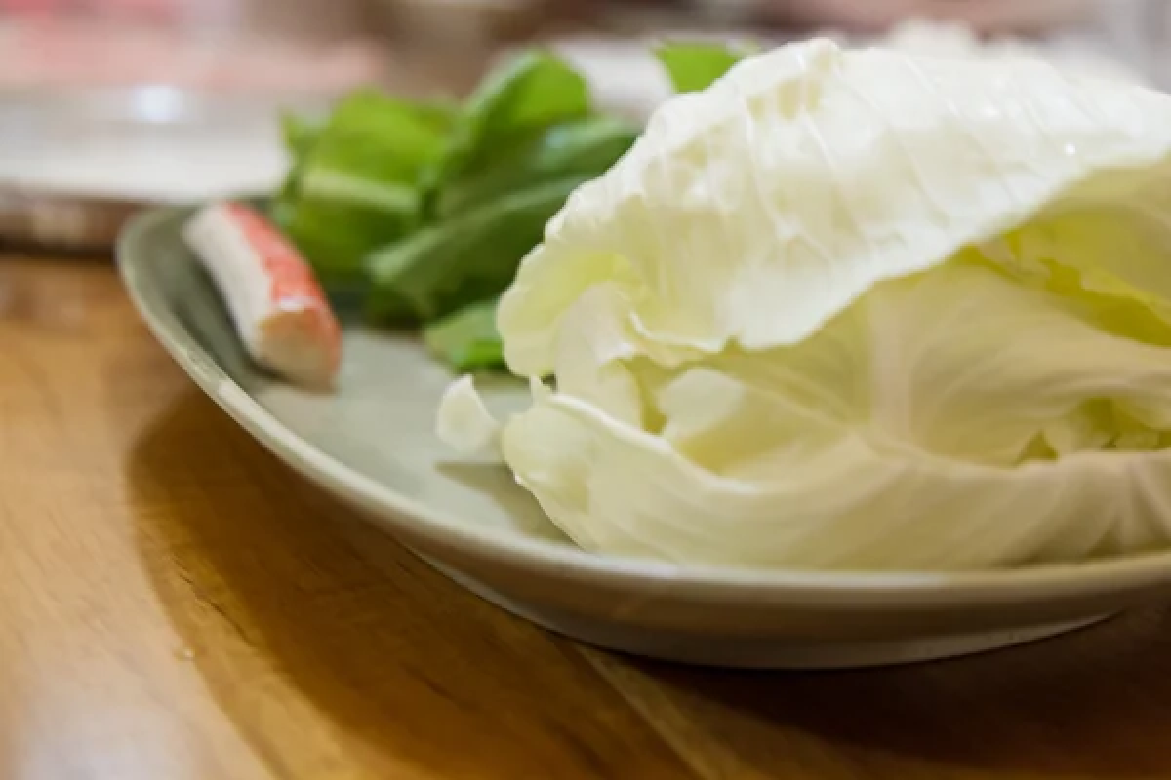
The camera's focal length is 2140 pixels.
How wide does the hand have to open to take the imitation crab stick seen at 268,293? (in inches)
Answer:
0.9 in.
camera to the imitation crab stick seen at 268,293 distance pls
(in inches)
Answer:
21.1 in.
